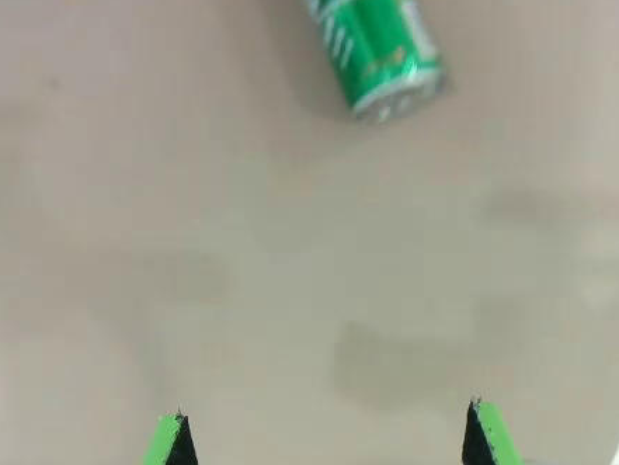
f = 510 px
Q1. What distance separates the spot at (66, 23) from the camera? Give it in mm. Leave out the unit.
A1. 321

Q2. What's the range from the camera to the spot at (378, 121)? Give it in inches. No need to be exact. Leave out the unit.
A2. 11

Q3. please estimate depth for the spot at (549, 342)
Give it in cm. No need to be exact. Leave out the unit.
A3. 27

